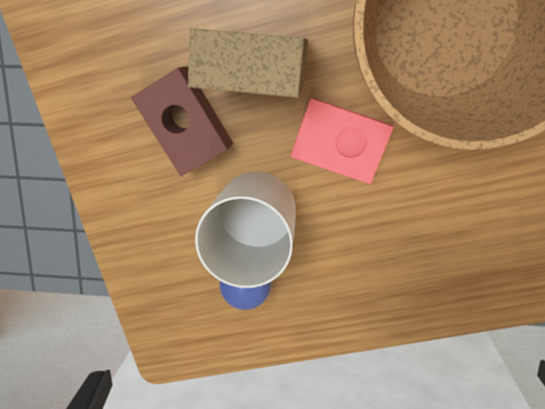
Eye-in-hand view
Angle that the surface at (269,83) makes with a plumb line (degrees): 90
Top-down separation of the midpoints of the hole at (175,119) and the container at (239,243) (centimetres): 9.6
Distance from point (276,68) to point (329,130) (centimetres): 9.8
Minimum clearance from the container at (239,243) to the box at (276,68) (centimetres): 6.8
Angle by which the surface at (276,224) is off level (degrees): 0
